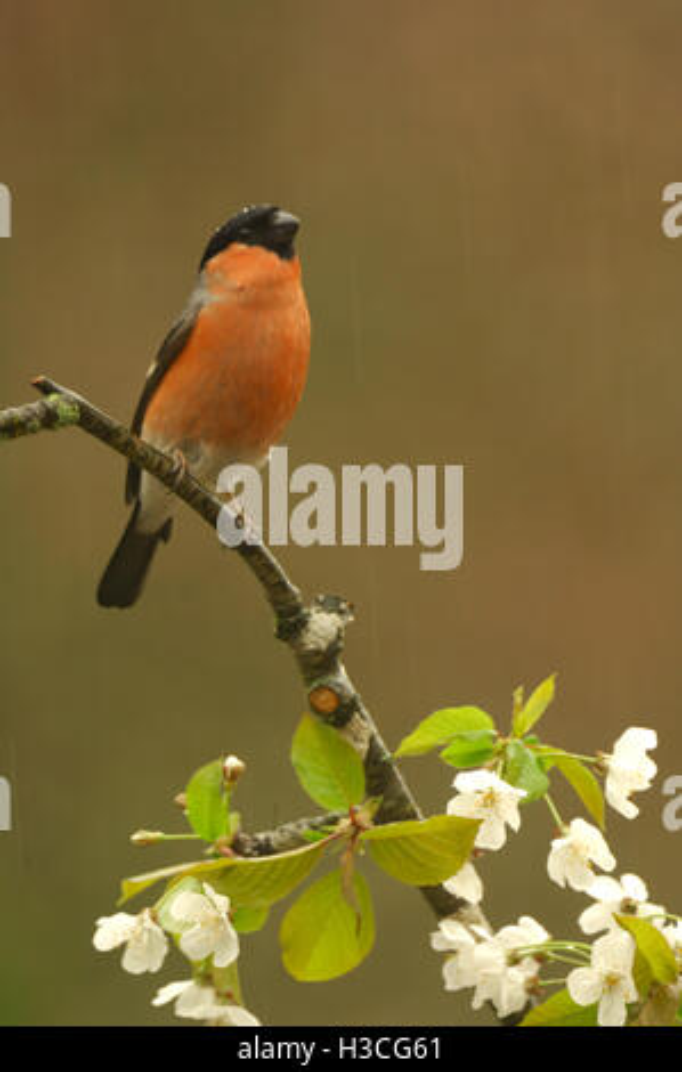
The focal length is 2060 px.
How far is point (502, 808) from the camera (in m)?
0.725
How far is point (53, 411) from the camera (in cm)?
77.9
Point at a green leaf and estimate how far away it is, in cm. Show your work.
Position in the image: (240, 876)
Edge pixels: (122, 886), (311, 870)
Apparent size = √((311 - 122)² + (886 - 870)²) = 190 px
Real size ≈ 6.5 cm
Distance from the camera = focal length · real size / apparent size = 2060 · 6.5 / 190 = 70.5 cm
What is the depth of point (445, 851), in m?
0.696
